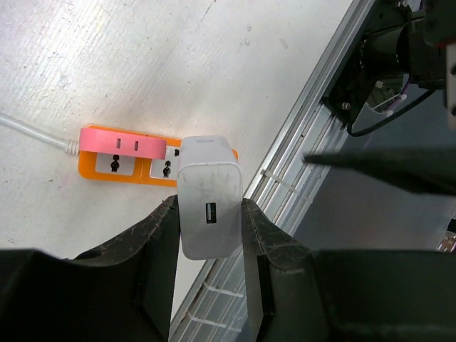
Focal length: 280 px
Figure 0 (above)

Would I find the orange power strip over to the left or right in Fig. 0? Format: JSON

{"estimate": "left"}

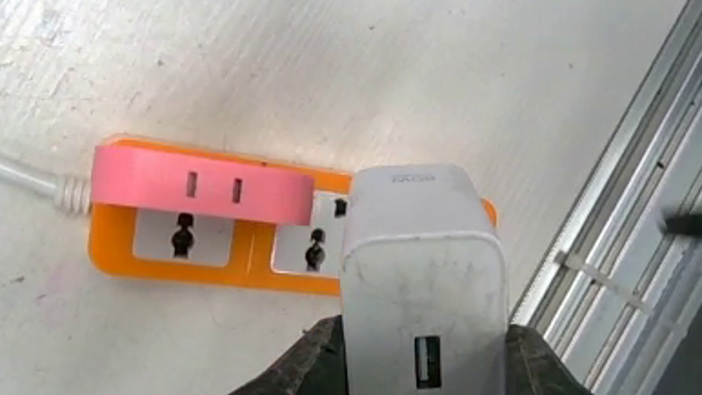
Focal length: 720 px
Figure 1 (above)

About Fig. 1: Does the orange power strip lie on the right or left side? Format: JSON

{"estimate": "left"}

